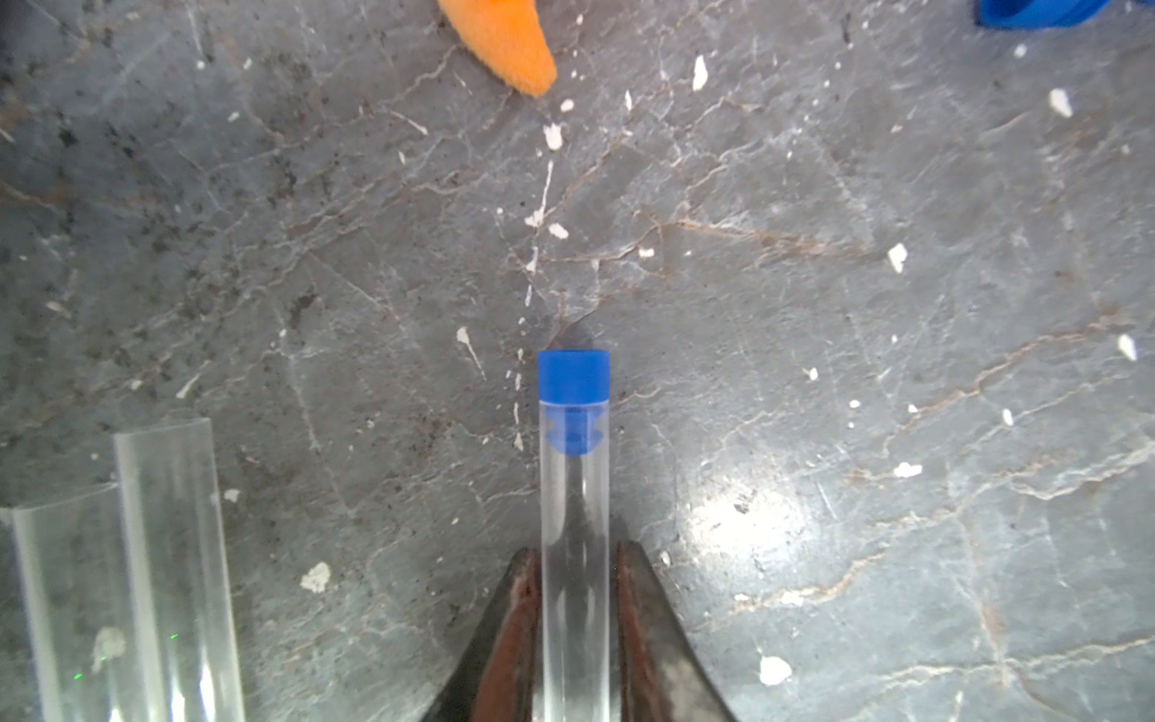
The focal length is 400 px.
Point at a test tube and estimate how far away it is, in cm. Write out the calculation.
Location: (579, 507)
Edge pixels: (542, 536), (608, 536)
Size in the image = 608 − 542 = 66 px
Real size ≈ 1.5 cm
Distance from the camera = focal length × real size ÷ size in the image = 400 × 1.5 ÷ 66 = 9.1 cm
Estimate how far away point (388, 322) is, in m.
0.096
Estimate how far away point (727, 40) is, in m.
0.094
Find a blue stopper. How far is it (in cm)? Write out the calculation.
Location: (587, 389)
Edge pixels: (538, 378), (609, 378)
Size in the image = 609 − 538 = 71 px
Real size ≈ 1.5 cm
Distance from the camera = focal length × real size ÷ size in the image = 400 × 1.5 ÷ 71 = 8.5 cm
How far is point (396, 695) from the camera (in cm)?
9.9
